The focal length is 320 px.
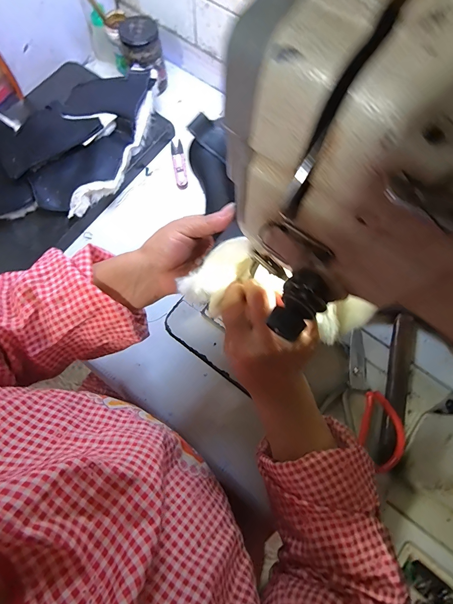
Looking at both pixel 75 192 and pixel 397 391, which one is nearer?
pixel 397 391

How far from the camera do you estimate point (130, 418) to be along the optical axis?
0.276m

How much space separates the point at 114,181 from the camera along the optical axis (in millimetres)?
507

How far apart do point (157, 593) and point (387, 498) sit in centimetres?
34.5

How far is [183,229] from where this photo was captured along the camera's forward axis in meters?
0.297

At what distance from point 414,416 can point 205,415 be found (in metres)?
0.292

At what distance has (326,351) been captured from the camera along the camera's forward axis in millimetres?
466

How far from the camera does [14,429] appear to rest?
0.750ft

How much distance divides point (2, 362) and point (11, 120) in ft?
1.558

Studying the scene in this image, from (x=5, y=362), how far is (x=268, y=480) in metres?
0.274

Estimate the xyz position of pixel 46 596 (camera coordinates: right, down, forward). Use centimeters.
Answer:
(-9.4, 15.5, 16.7)

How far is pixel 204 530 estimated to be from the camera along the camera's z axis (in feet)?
0.778

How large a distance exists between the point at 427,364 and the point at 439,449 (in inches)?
5.38

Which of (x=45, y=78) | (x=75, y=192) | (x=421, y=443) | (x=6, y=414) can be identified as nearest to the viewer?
(x=6, y=414)

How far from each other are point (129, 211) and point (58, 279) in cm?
28.4

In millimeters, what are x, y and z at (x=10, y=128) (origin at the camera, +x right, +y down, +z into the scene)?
(-365, -294, 537)

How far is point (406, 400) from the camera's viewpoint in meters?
0.453

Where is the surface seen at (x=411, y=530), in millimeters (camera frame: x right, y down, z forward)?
(235, 290, 403)

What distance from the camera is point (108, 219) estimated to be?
1.787ft

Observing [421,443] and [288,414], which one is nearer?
[288,414]

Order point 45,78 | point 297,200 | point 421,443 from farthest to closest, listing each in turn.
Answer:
point 45,78 > point 421,443 > point 297,200

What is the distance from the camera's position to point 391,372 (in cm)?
44.7

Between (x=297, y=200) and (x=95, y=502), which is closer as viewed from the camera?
(x=297, y=200)
